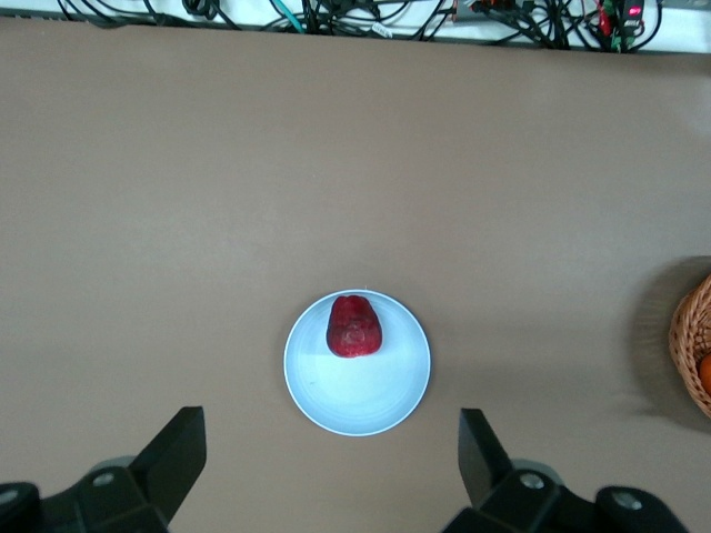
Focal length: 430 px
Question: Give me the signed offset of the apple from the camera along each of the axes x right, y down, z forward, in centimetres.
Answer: (-0.6, 6.4, 51.4)

